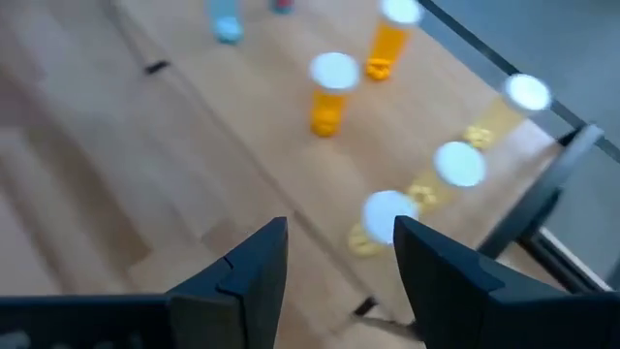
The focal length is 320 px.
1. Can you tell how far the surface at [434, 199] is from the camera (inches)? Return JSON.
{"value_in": 8.0}
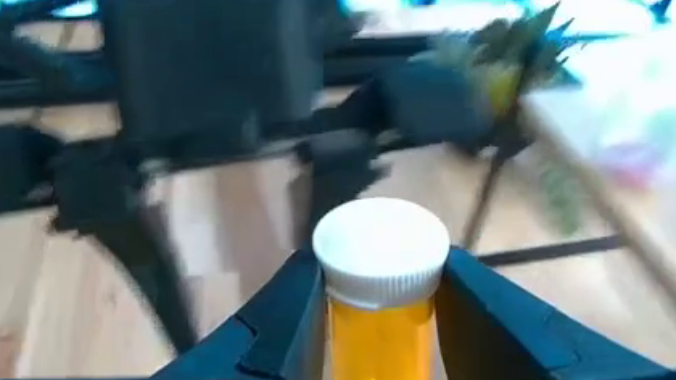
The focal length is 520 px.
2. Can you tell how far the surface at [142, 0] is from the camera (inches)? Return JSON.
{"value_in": 6.2}
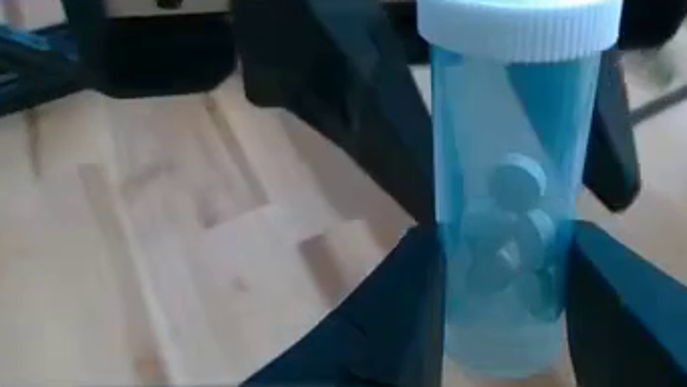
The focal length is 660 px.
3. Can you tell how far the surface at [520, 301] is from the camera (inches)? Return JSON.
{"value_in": 3.9}
